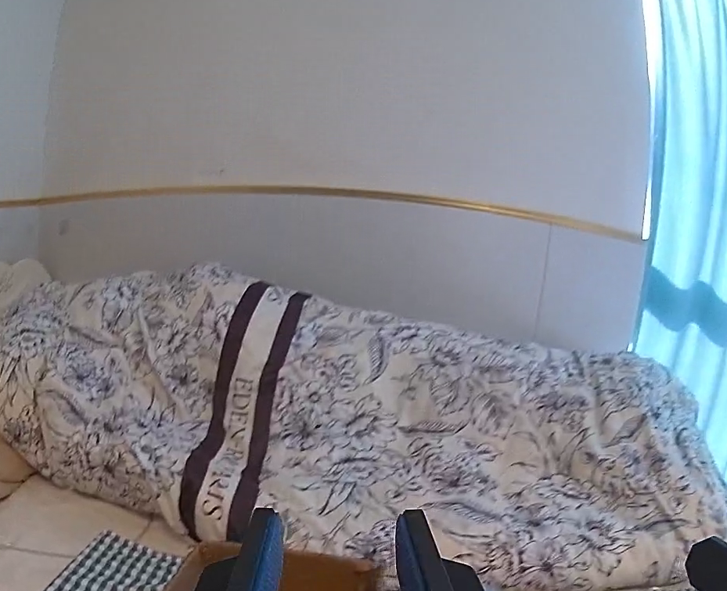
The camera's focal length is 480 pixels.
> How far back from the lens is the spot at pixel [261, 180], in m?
1.425 metres.
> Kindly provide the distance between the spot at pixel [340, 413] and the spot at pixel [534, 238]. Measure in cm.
82.1 centimetres.
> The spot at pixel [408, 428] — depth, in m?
0.888 metres.
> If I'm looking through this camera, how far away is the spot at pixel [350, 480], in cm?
76.9 centimetres.
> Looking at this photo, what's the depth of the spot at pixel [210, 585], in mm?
83 millimetres.
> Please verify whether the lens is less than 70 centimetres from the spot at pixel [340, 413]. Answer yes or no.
No.
